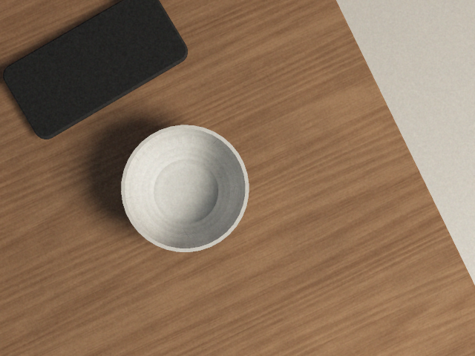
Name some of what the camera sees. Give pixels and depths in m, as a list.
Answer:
- bowl [185, 188]: 0.865 m

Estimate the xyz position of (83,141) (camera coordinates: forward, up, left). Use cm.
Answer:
(87.0, 3.1, 13.1)

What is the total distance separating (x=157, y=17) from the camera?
2.862ft

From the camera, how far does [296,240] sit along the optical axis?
34.18 inches

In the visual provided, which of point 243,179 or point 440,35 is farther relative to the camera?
point 440,35

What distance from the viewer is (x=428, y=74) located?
1847 mm

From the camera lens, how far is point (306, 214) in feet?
2.856

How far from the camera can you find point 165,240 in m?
0.837

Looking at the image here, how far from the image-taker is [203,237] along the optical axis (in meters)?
0.845

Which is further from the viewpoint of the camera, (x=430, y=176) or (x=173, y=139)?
(x=430, y=176)

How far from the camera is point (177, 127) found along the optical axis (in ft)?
2.730

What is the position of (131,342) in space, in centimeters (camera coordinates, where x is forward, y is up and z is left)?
(85.7, -13.8, 8.9)

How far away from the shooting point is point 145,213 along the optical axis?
850mm

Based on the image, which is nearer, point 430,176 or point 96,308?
point 96,308

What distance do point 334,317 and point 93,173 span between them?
0.238m

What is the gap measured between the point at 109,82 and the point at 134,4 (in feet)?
0.234

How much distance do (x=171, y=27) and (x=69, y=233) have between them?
195 mm

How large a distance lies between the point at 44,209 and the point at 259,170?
185mm
